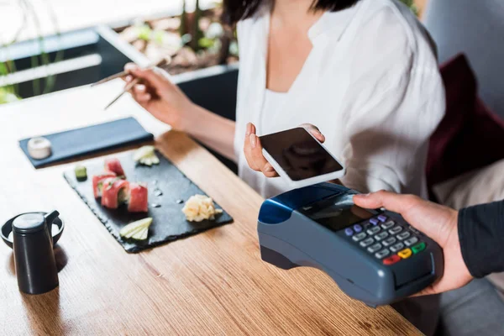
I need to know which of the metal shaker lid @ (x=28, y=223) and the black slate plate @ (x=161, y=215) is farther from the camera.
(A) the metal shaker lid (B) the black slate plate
B
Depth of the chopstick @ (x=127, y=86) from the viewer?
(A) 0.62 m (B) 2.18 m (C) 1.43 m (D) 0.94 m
C
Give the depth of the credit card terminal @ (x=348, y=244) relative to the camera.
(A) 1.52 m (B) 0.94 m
B
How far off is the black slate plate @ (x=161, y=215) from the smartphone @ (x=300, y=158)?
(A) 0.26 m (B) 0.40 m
A
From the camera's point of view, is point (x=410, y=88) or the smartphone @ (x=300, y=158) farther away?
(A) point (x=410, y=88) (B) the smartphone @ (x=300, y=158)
A
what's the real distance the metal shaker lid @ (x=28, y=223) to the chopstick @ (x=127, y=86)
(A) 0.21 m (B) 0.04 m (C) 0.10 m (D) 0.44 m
D
